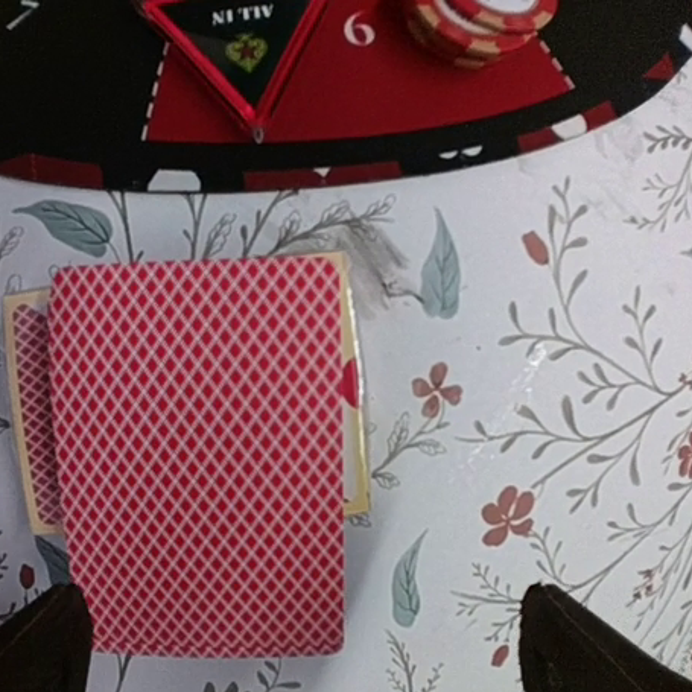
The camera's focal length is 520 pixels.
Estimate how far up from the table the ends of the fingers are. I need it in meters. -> 0.048
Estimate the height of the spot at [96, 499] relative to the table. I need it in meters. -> 0.036
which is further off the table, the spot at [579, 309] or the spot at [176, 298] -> spot at [176, 298]
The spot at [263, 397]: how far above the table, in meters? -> 0.036
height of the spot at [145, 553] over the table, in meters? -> 0.035
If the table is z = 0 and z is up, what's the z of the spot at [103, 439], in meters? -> 0.036
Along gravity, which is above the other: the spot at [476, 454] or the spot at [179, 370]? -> spot at [179, 370]
